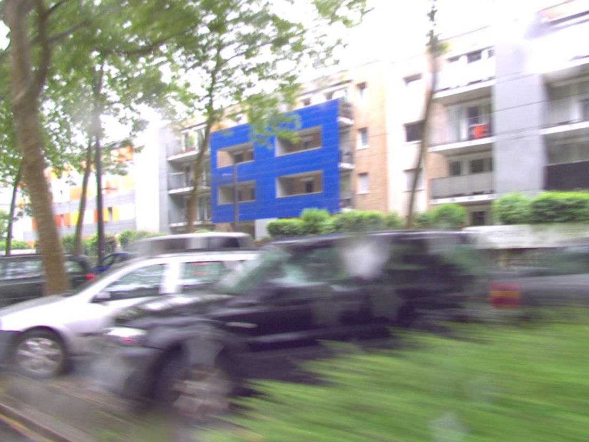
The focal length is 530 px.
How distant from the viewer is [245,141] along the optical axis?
41457 mm

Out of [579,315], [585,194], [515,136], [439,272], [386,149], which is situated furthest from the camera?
[386,149]

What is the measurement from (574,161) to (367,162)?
1302 cm

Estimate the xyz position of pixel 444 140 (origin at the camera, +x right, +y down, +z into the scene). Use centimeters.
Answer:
(817, -423, 2871)

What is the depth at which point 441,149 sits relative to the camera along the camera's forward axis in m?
29.7

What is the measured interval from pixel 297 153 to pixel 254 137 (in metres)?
6.60

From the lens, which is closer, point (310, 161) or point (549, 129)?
point (549, 129)

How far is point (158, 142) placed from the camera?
180 ft

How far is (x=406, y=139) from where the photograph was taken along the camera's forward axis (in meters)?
32.5

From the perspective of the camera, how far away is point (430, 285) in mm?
5186

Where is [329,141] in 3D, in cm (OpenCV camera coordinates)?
(224, -479, 3350)

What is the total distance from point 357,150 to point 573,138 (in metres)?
12.9

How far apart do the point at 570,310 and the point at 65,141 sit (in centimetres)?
3651

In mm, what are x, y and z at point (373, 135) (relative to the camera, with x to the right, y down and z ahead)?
(4949, -5083, 32991)

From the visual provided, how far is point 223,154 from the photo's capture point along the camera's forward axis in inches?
1708

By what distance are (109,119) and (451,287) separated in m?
9.31

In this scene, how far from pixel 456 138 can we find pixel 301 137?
12.4 meters

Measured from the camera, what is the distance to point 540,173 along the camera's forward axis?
24.2 m

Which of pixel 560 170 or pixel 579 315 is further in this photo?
pixel 560 170

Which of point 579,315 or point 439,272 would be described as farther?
point 579,315

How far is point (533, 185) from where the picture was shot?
2439 centimetres

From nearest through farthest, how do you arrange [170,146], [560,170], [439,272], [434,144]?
[439,272] → [560,170] → [434,144] → [170,146]

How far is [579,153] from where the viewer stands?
75.6 feet
